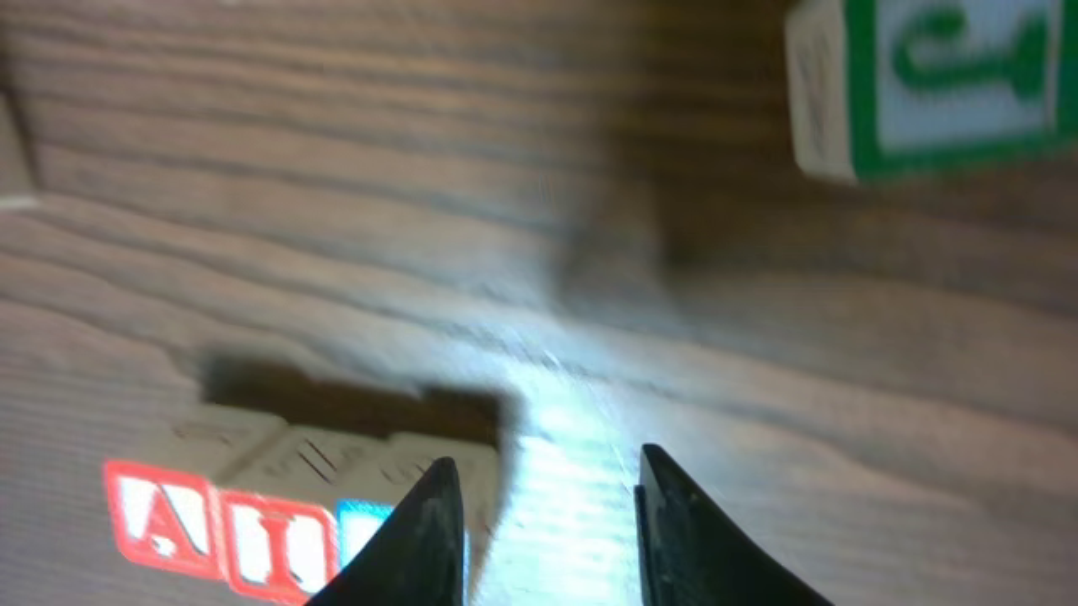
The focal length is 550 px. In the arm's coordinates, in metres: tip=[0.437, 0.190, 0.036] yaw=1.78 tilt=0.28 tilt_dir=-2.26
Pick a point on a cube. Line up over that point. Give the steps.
Cube: at (933, 83)
Spot straight below the gripper: (564, 405)
Error right in the image ≈ 0.057 m
Error up in the image ≈ 0.069 m
Image right, in the arm's axes = (cos(yaw), sin(yaw)) = (cos(1.78), sin(1.78)) = (-0.208, 0.978)
Image up, in the arm's axes = (-sin(yaw), cos(yaw)) = (-0.978, -0.208)
Move = error right × image right + error up × image up = 0.057 × (-0.208, 0.978) + 0.069 × (-0.978, -0.208) = (-0.079, 0.041) m
Target = tip + move = (0.437, 0.190) + (-0.079, 0.041) = (0.358, 0.231) m
Distance to move = √((-0.079)² + 0.041²) = 0.089 m
Already lined up (within 0.02 m)? 0.089 ≥ 0.02, so no
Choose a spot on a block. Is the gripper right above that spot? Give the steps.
Block: at (204, 445)
Spot straight below the gripper: (564, 405)
Error right in the image ≈ -0.088 m
Error up in the image ≈ -0.010 m
Image right, in the arm's axes = (cos(yaw), sin(yaw)) = (cos(1.78), sin(1.78)) = (-0.208, 0.978)
Image up, in the arm's axes = (-sin(yaw), cos(yaw)) = (-0.978, -0.208)
Move = error right × image right + error up × image up = -0.088 × (-0.208, 0.978) + (-0.010) × (-0.978, -0.208) = (0.028, -0.084) m
Target = tip + move = (0.437, 0.190) + (0.028, -0.084) = (0.465, 0.106) m
Distance to move = √(0.028² + (-0.084)²) = 0.089 m
Lined up (within 0.02 m)? 0.089 ≥ 0.02, so no
